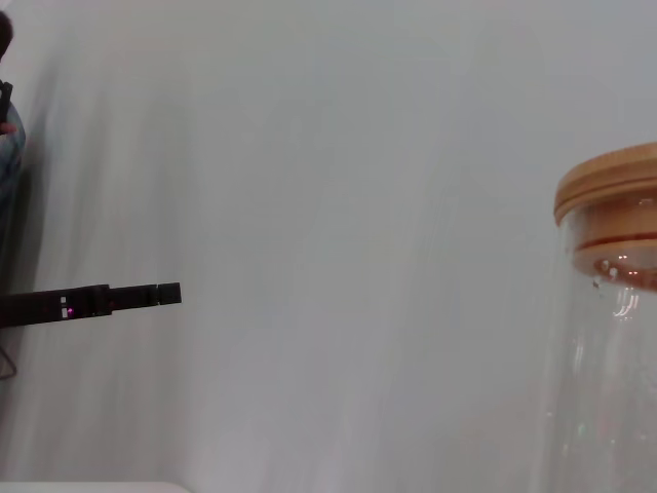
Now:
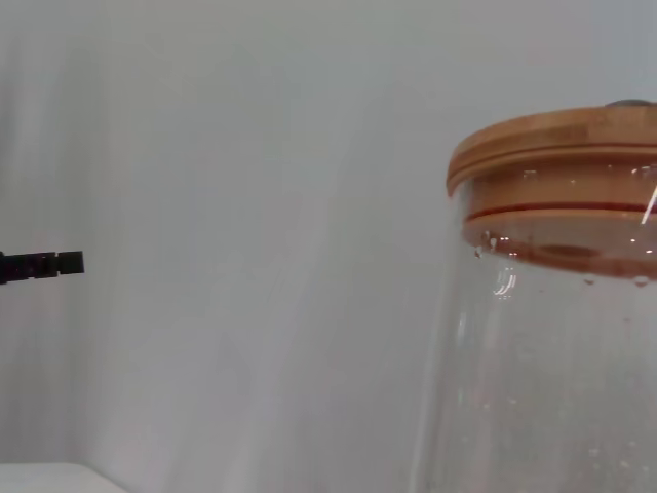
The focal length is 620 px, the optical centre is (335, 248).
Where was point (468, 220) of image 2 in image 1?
[581, 249]
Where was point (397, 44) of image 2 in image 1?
[491, 72]
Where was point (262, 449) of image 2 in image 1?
[365, 477]
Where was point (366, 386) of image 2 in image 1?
[471, 416]
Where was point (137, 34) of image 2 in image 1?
[233, 75]
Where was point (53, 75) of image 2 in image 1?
[156, 116]
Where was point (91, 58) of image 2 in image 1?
[191, 99]
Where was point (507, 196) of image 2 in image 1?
[625, 225]
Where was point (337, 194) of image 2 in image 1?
[433, 222]
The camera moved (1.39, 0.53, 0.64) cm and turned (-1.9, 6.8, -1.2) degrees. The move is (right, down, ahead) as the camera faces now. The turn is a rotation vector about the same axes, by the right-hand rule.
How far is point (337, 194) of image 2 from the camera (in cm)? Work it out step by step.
Same point in image 1: (433, 222)
Lens distortion: small
Corrected for the turn = (433, 222) rotated by (1.9, -6.8, 1.2) degrees = (359, 203)
Disparity in x = 359 - 337 = 22 px
Pixels from centre = 359 - 335 = 24 px
Depth = (focal length · move right - pixels from centre · move ahead) / disparity = (620 · 1.39 - 24 · 0.64) / 22 = (861.8 - 15.36) / 22 = 846.44 / 22 = 38.5 cm
